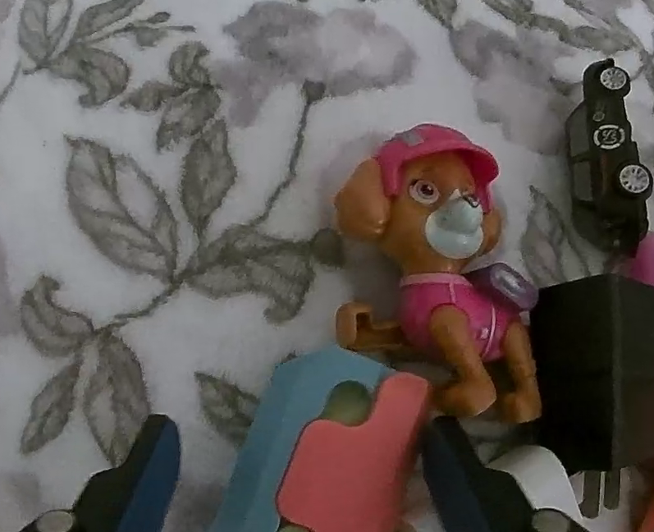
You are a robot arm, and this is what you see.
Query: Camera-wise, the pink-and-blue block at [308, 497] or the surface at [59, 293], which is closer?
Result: the pink-and-blue block at [308, 497]
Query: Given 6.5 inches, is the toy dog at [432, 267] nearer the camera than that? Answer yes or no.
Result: yes
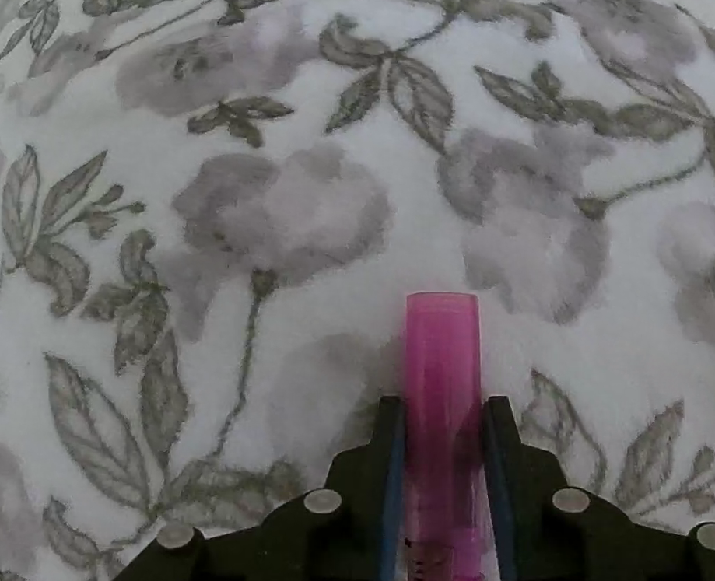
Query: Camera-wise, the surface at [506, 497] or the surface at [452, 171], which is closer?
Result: the surface at [506, 497]
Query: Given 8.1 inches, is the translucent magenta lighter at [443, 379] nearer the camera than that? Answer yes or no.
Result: yes
